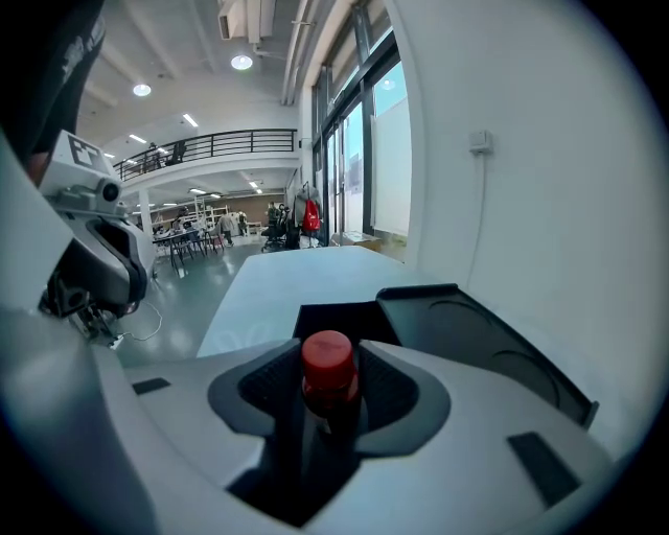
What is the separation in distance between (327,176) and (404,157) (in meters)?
2.06

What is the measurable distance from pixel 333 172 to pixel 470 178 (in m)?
2.41

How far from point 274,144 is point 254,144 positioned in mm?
592

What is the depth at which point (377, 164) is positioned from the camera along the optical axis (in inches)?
58.37

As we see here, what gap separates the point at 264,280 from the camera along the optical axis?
1.451 feet

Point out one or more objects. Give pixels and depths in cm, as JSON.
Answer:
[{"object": "red cap", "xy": [328, 368], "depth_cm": 7.8}]

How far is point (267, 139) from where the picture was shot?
367.4 centimetres

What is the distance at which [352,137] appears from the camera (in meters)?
1.82

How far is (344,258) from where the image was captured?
0.65 meters

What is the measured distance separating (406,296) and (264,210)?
17.193ft

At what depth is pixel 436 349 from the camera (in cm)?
12.2

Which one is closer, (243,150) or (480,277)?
(480,277)

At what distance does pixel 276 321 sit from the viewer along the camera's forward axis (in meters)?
0.27

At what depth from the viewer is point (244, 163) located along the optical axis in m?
3.74

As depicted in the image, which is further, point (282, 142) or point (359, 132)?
point (282, 142)

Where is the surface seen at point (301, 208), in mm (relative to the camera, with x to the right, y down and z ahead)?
(-632, -1117, 2987)

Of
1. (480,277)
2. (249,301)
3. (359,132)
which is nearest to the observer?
(249,301)

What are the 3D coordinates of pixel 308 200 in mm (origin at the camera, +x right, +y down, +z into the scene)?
(-477, -1253, 2902)
